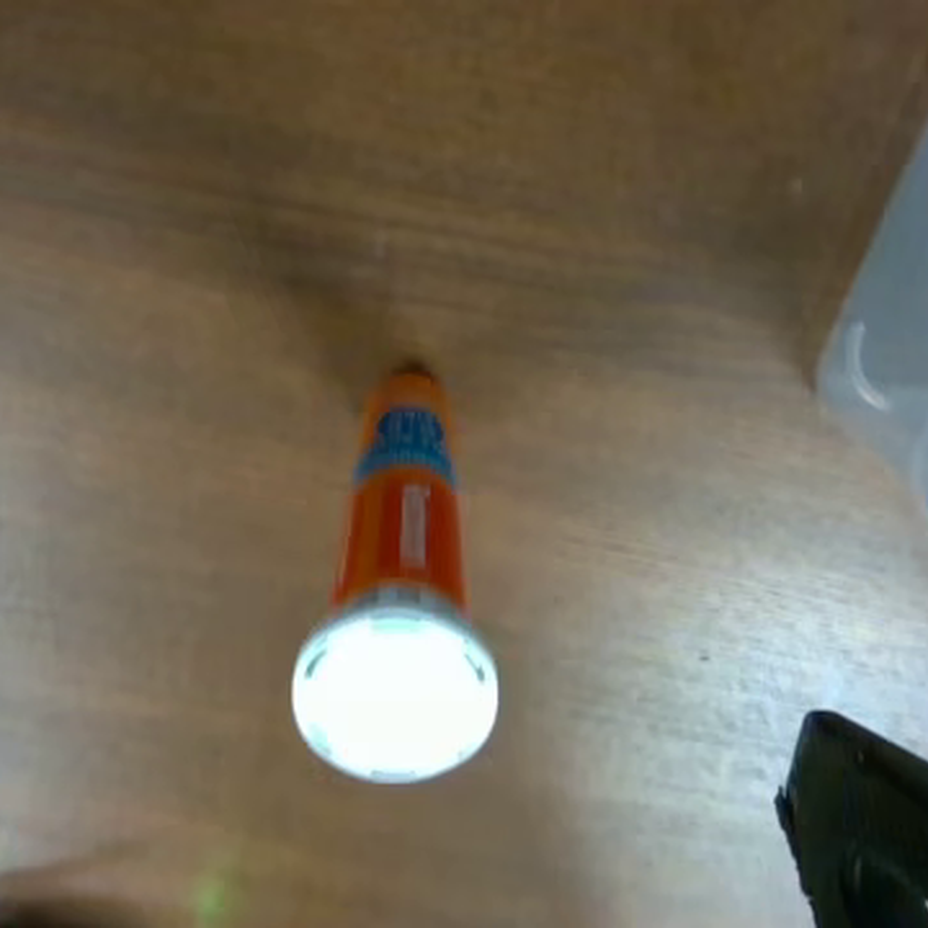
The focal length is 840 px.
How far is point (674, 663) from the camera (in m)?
0.30
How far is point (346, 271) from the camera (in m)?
0.25
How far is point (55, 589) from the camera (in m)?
0.30
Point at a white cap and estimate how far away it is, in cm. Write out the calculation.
Pixel: (398, 674)
Opposite edges: (295, 693), (496, 693)
Apparent size = 496 - 295 = 201 px
Real size: about 3.3 cm
Depth = focal length * real size / apparent size = 840 * 3.3 / 201 = 13.8 cm
